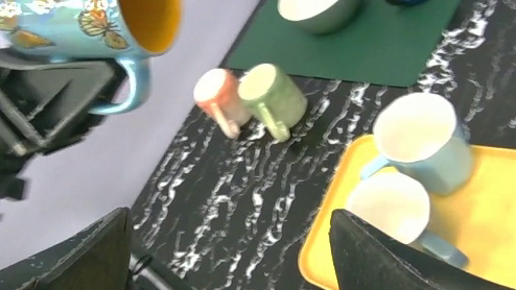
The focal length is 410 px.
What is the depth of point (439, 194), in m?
0.467
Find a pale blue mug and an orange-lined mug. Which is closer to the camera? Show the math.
Pale blue mug: at (420, 135), depth ~ 41.1 cm
Orange-lined mug: at (215, 92), depth ~ 72.2 cm
Depths: 41.1 < 72.2
Closer to the camera: pale blue mug
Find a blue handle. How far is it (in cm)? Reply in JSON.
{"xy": [436, 244], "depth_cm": 35.8}
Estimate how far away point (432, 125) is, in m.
0.408
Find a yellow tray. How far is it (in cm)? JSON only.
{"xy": [506, 218], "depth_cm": 42.5}
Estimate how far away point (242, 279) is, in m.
0.606
